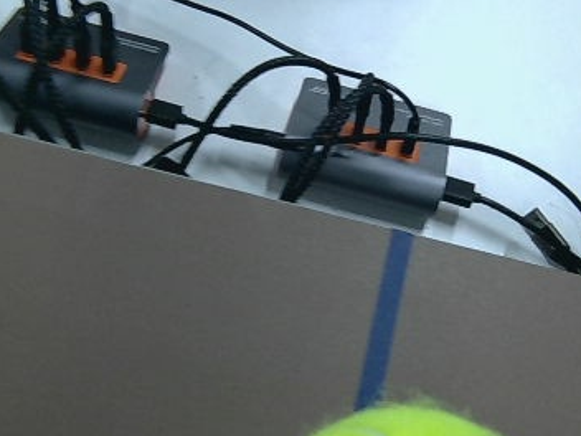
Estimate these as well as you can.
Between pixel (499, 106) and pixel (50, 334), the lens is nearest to pixel (50, 334).
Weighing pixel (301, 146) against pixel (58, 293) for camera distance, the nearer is pixel (58, 293).
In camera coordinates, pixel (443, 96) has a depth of 47.5 cm.
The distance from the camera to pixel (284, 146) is 42.2 cm.
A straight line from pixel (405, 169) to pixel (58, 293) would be 19.8 cm long.
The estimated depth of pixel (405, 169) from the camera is 42.3 cm.
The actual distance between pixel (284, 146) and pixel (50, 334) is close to 16.6 cm.
